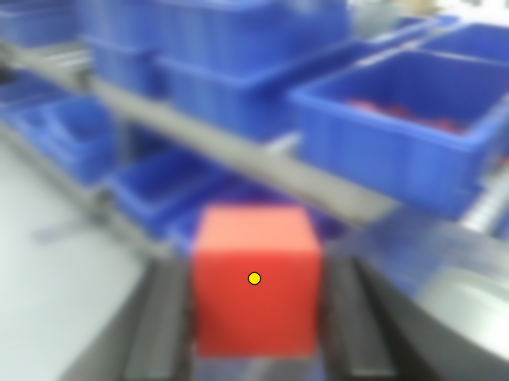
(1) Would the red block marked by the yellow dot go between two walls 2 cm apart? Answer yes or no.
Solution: No
